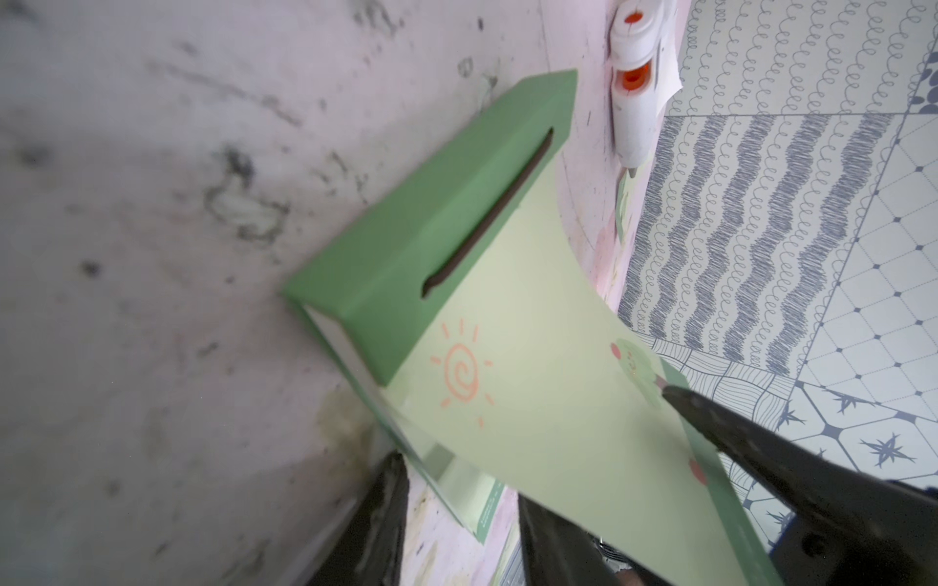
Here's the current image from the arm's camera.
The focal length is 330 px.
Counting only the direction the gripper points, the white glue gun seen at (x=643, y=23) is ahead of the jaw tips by 13.4 centimeters.
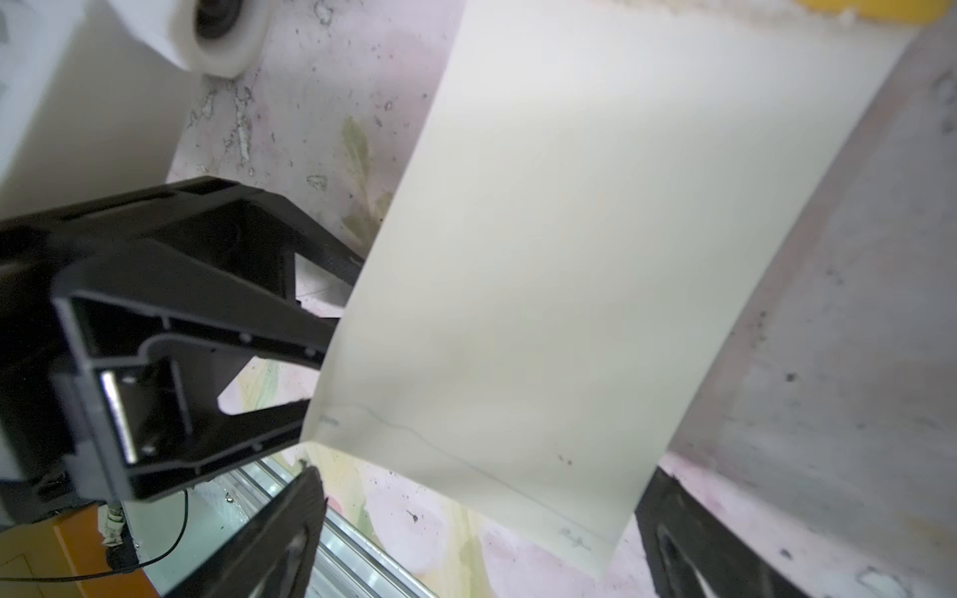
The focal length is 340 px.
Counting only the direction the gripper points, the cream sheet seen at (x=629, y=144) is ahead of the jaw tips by 3.2 centimeters.
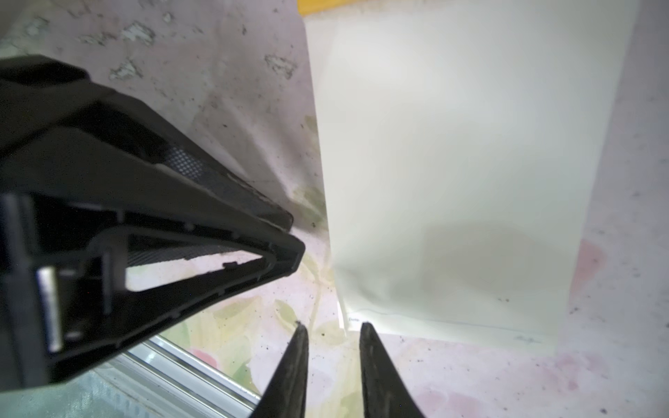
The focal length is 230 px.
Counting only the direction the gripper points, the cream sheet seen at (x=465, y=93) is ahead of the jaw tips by 2.7 centimeters.
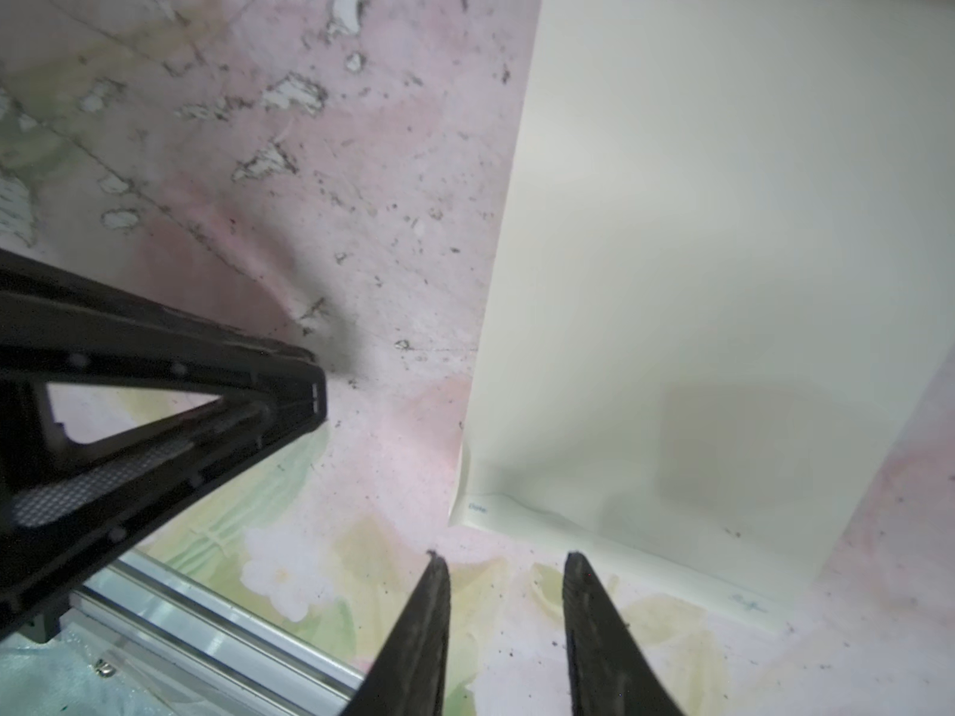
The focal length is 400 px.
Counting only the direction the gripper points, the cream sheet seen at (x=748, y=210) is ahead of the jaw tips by 2.6 centimeters.
